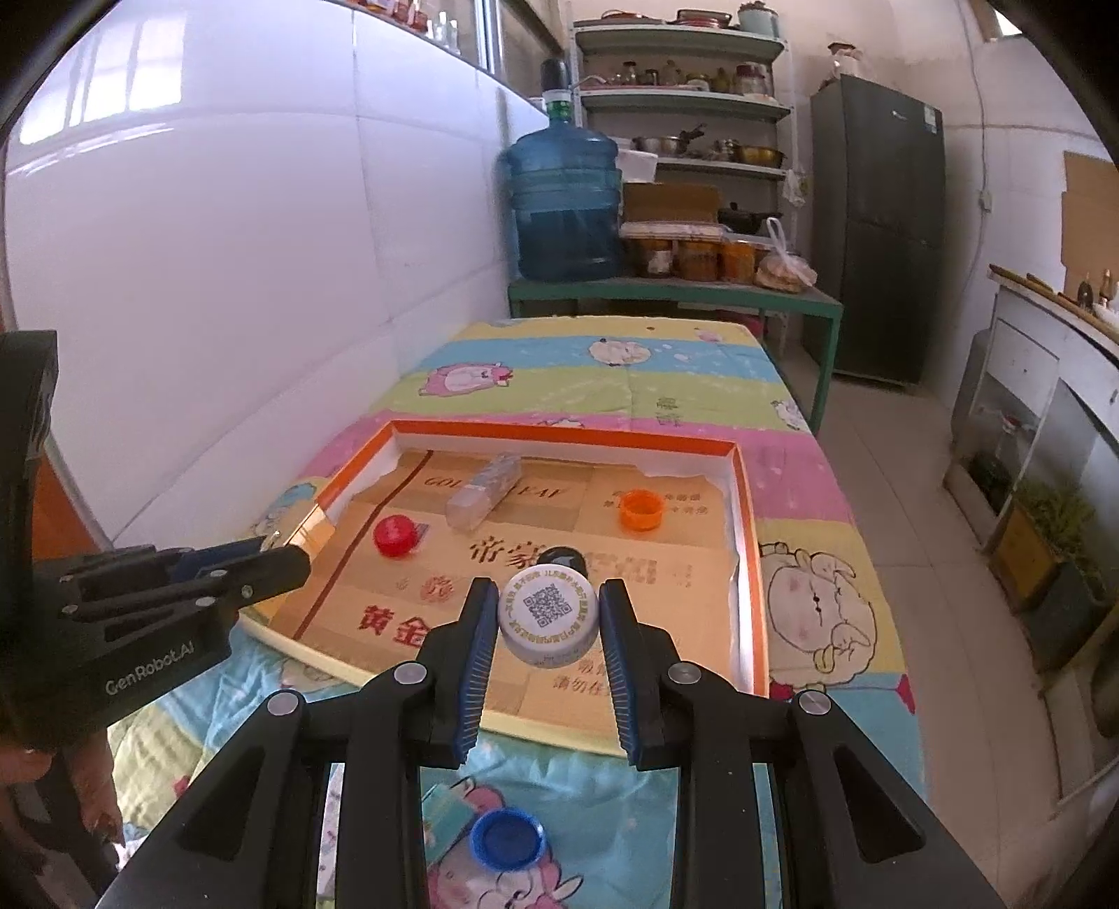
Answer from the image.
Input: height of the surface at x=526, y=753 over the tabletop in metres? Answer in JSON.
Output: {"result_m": 0.000}
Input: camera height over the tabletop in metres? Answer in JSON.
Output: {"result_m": 0.202}
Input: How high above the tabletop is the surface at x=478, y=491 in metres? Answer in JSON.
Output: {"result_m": 0.027}
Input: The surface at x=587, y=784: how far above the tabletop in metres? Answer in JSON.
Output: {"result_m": 0.000}
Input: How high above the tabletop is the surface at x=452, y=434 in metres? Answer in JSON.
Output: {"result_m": 0.022}
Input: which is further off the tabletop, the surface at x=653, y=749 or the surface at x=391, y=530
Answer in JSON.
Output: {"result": "surface at x=653, y=749"}
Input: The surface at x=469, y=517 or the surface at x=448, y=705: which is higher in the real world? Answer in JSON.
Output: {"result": "surface at x=448, y=705"}
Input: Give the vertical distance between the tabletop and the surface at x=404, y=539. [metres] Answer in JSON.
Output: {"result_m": 0.017}
